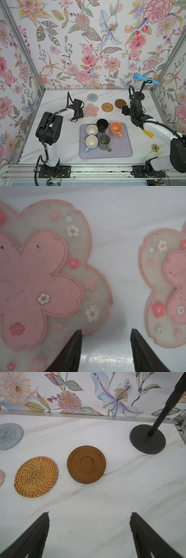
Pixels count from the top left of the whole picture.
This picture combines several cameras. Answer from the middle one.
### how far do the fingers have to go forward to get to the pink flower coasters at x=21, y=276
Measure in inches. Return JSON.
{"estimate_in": 0.7}

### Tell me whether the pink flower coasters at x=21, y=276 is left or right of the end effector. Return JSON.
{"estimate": "left"}

